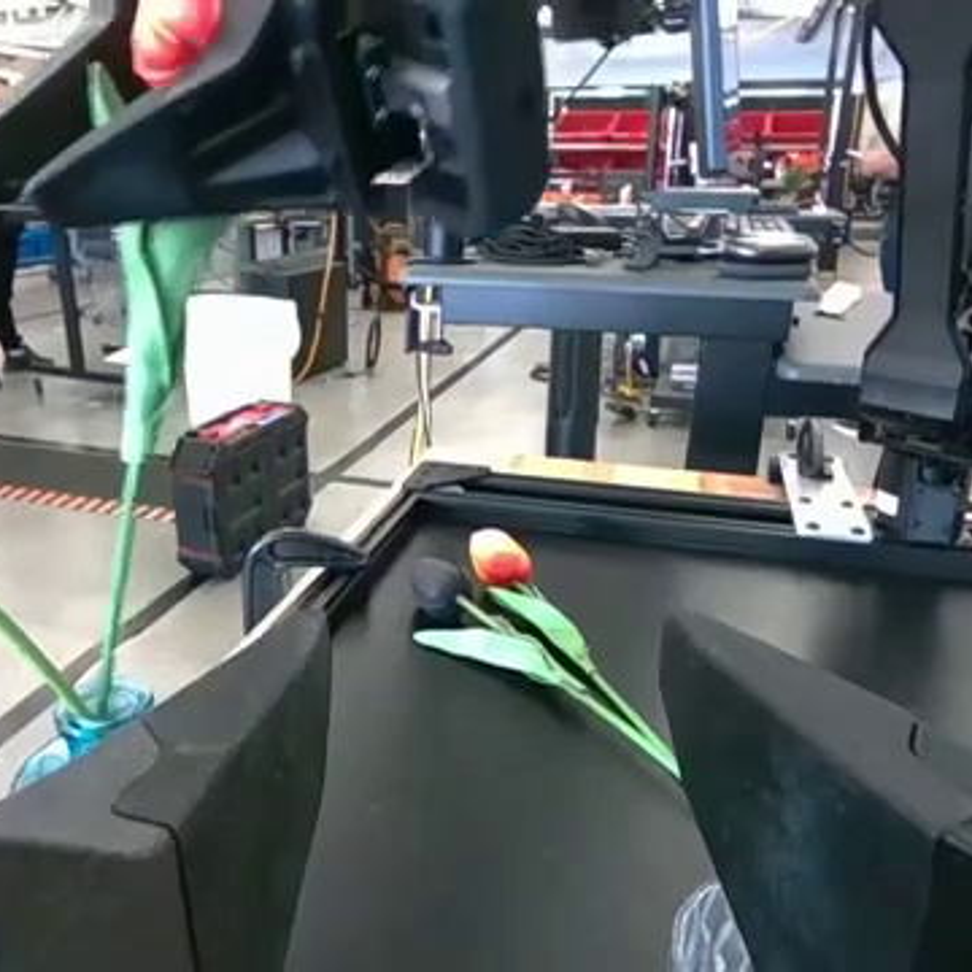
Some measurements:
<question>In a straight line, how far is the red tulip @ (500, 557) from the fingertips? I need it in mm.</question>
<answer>444 mm</answer>
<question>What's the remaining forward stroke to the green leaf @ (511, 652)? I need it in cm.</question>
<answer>31.9 cm</answer>
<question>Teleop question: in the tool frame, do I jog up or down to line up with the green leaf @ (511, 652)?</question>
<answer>down</answer>
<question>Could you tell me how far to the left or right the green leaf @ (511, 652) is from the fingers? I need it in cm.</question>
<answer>3.8 cm to the right</answer>
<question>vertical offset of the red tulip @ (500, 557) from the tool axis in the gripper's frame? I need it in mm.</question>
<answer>171 mm down</answer>
